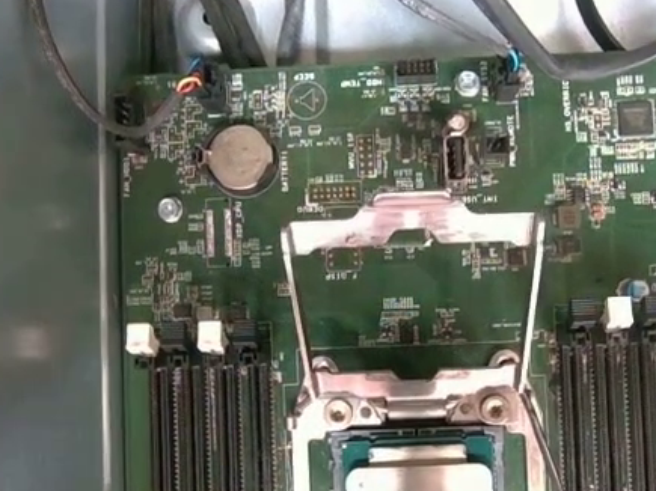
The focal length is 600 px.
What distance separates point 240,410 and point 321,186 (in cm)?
7.3

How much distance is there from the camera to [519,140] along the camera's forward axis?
0.18m

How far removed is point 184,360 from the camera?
0.589 feet

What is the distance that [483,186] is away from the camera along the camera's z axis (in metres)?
0.18

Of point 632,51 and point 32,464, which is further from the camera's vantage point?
point 632,51

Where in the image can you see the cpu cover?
(407, 220)

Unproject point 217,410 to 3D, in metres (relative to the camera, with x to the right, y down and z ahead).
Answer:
(-0.033, 0.050, 0.182)

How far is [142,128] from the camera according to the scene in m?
0.18

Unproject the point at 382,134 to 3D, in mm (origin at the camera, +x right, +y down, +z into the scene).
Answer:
(17, -34, 189)

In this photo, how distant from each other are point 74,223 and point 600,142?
15.7 centimetres

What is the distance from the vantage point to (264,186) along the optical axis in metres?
0.19

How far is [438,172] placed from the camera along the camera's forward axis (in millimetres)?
186

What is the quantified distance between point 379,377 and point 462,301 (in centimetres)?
3.5

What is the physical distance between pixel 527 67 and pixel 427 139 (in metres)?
0.04

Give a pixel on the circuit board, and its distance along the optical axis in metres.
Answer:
[404,300], 0.182 metres

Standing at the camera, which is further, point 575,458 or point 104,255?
point 104,255

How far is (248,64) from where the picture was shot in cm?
20.8

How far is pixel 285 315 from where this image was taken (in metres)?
0.19

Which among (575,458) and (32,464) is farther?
(575,458)
